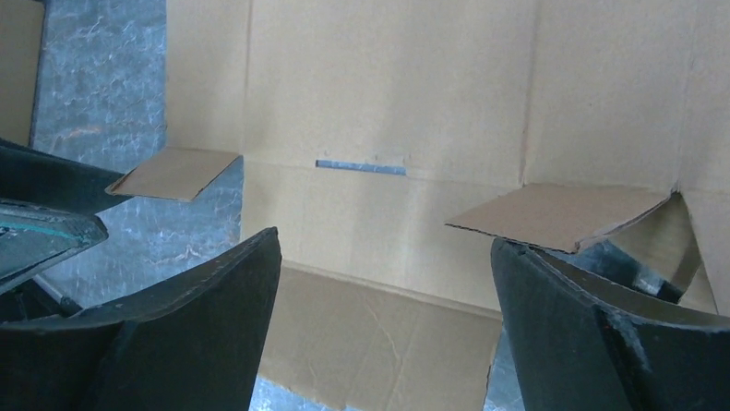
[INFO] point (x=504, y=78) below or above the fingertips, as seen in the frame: above
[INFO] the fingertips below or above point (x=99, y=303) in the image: above
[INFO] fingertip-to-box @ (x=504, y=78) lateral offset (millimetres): 56 right
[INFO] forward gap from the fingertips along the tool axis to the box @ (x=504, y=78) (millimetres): 78
